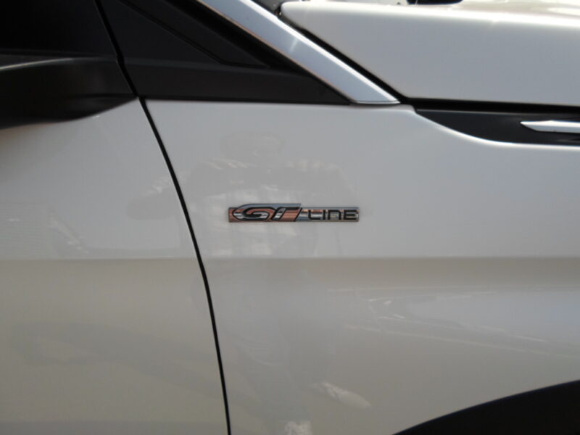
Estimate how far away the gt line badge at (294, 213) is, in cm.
47.2
